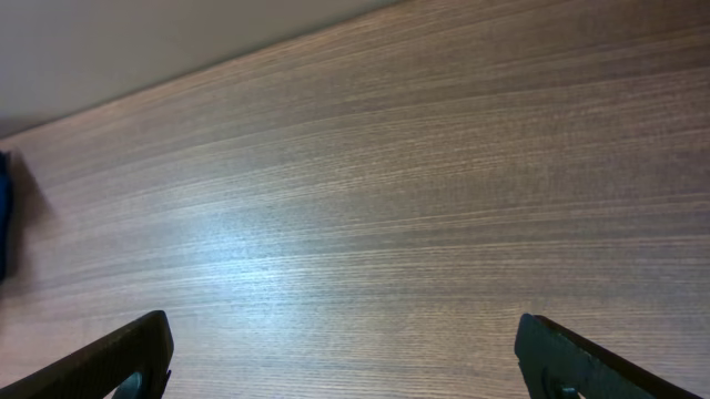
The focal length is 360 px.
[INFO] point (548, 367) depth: 3 inches
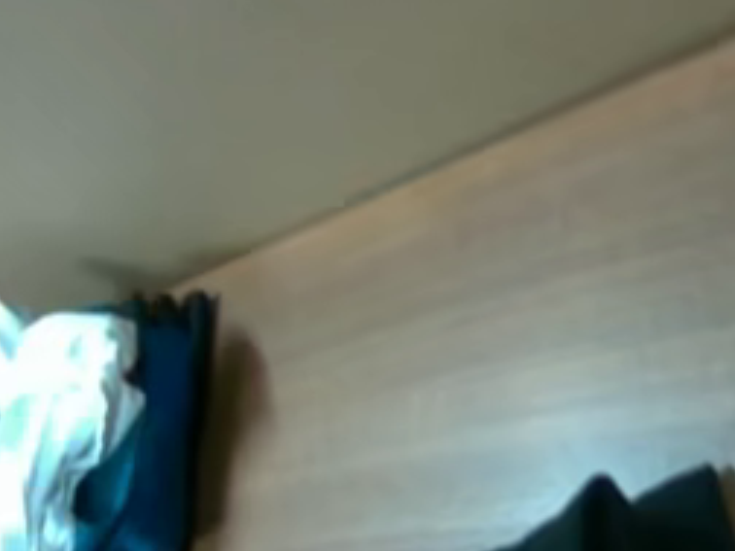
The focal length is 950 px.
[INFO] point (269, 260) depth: 28 inches
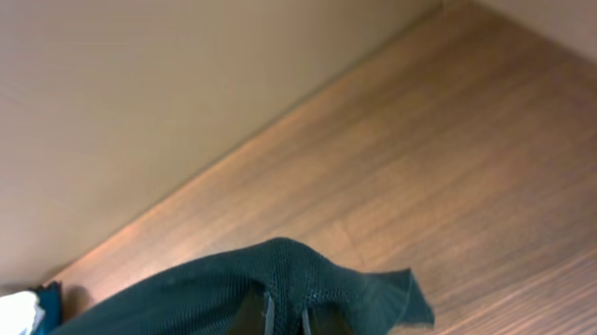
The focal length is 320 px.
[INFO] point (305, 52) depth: 25 inches
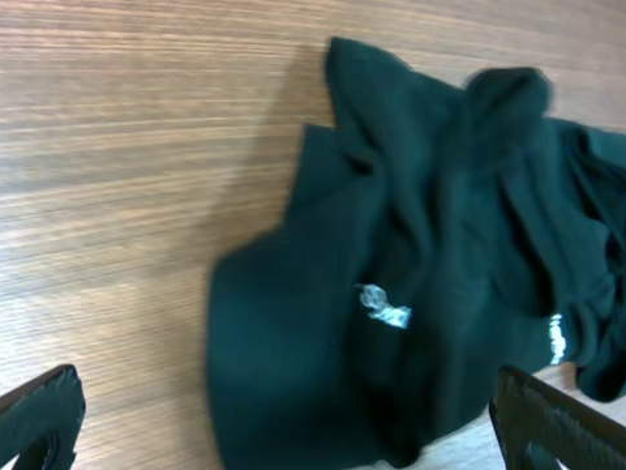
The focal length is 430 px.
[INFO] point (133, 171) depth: 7 inches
